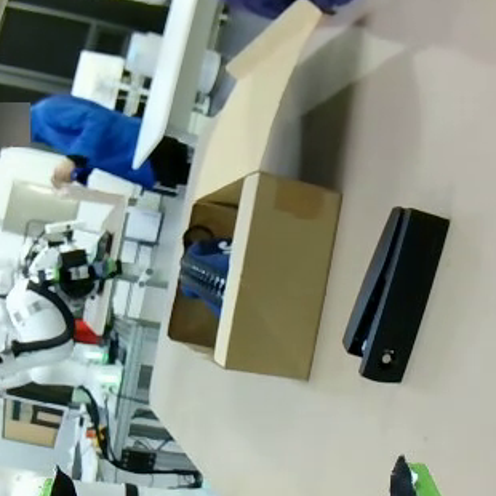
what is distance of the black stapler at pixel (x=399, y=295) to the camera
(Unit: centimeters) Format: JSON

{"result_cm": 38.8}

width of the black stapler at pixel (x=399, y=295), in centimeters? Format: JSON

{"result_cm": 4.9}

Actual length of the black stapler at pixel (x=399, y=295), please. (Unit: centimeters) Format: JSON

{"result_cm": 12.2}

